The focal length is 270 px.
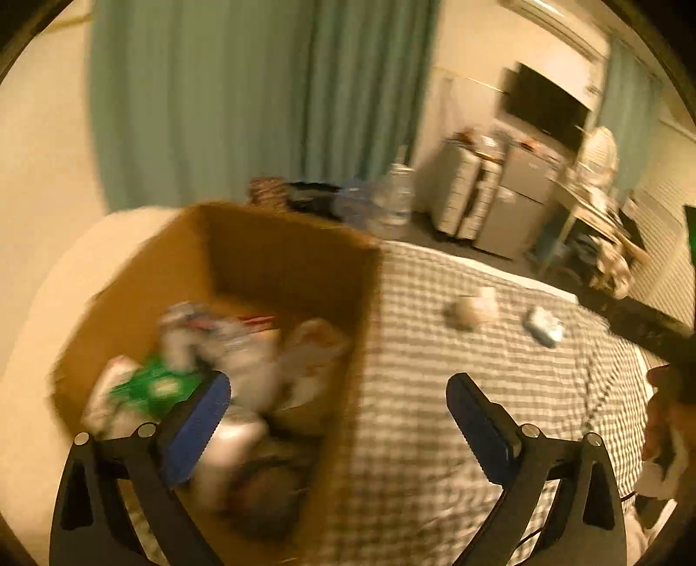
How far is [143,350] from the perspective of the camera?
0.712 ft

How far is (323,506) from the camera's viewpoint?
0.107m

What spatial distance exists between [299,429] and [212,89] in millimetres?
1078

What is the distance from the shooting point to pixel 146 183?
600mm

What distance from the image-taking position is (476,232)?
1550 millimetres

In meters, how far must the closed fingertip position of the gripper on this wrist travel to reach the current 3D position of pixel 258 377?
0.118

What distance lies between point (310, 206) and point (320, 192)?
1.134ft

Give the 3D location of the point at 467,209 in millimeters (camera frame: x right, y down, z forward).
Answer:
(796, -546, 1459)

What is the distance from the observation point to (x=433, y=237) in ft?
5.371

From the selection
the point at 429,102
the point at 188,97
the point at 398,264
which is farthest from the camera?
the point at 429,102

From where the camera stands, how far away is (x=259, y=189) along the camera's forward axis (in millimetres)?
1430

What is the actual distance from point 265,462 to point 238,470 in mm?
24

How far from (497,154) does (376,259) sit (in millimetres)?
1544

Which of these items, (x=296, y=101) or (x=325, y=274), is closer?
(x=325, y=274)

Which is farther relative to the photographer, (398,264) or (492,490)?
(398,264)

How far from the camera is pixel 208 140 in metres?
0.793

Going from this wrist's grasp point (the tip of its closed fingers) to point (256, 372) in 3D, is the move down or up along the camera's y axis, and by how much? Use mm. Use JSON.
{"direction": "down", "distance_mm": 30}

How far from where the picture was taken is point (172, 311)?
0.741 ft

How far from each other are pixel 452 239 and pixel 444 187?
1.155 ft

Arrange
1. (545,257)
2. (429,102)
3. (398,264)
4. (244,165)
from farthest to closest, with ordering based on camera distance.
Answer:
(545,257) → (429,102) → (244,165) → (398,264)

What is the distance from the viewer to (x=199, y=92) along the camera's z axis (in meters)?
0.615

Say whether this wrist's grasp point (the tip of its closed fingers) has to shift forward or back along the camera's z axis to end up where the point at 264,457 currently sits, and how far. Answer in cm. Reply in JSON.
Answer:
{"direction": "forward", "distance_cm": 5.1}

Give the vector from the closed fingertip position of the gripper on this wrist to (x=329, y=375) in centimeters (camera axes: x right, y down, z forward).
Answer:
(-1.0, 4.4, 13.3)

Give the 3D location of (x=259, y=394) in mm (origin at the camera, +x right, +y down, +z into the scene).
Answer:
(-69, 83, 215)

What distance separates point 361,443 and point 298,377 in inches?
3.76

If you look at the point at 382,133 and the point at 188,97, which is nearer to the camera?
the point at 188,97

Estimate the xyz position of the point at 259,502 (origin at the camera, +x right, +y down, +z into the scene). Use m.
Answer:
(-0.060, 0.155, 0.152)
